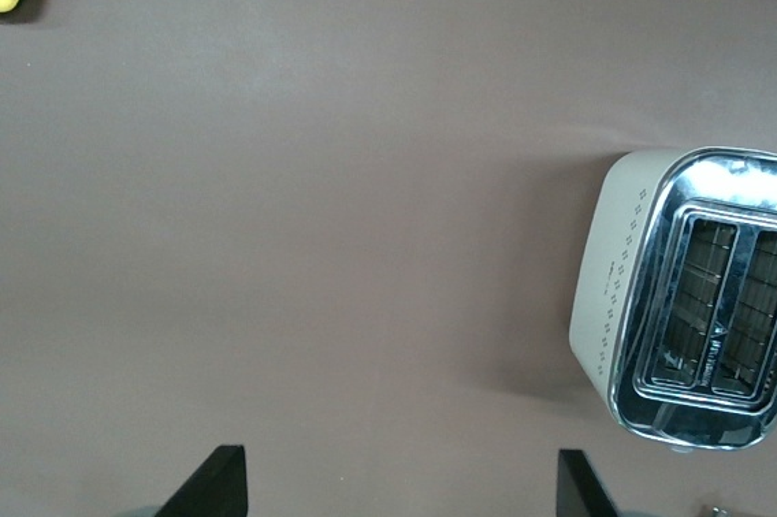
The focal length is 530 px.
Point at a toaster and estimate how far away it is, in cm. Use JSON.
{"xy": [713, 241], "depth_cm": 44.3}
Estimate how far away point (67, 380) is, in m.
0.639
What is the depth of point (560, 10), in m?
0.549
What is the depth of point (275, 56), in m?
0.563
